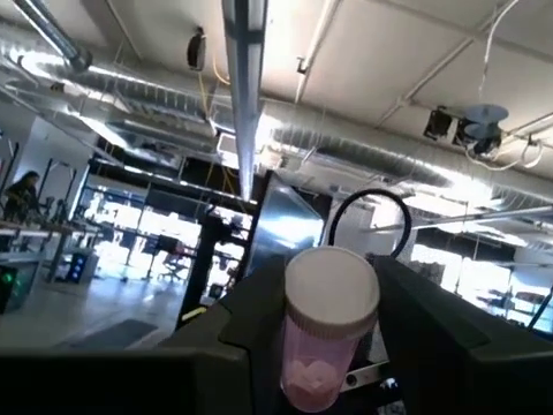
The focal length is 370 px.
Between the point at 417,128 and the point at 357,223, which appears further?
the point at 357,223

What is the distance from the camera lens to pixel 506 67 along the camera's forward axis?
8.414ft

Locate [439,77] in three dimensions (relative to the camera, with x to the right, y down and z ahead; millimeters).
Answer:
(1268, -1007, 2846)

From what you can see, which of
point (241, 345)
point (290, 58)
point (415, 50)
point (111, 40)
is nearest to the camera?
point (241, 345)

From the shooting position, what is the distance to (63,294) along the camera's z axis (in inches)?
190.94

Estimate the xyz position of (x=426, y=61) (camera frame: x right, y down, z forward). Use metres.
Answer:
(1.114, -1.078, 2.716)

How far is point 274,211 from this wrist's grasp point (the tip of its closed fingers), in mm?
909

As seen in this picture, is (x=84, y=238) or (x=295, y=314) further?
(x=84, y=238)

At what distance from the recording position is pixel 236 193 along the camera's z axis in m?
5.49

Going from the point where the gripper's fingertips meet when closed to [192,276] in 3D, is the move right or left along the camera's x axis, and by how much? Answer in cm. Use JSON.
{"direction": "left", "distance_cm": 24.8}

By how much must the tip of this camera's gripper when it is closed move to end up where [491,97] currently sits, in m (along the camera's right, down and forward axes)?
(1.707, -0.901, 2.800)

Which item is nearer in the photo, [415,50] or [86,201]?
[415,50]

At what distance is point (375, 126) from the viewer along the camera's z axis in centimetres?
377.9

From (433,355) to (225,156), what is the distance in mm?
4989

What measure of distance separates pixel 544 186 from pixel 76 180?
590.5cm

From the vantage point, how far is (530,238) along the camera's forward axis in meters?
4.68

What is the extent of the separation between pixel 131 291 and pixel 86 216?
1257 mm

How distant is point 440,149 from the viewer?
377.7 centimetres

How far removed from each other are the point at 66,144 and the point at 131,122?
152.0 cm

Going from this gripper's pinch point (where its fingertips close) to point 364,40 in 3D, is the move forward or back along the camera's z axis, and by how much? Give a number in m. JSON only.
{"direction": "forward", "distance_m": 2.587}

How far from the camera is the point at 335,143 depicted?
380.0 centimetres

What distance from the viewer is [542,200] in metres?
3.79

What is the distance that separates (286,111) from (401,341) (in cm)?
381.4

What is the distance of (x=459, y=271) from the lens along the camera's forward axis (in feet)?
16.43

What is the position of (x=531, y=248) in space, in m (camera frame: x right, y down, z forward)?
(3.469, 0.556, 4.885)

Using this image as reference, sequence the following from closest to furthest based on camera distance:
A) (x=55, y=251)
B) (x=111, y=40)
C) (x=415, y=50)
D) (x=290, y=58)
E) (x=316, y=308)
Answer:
(x=316, y=308) < (x=415, y=50) < (x=290, y=58) < (x=111, y=40) < (x=55, y=251)

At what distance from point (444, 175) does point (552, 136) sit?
3.225 ft
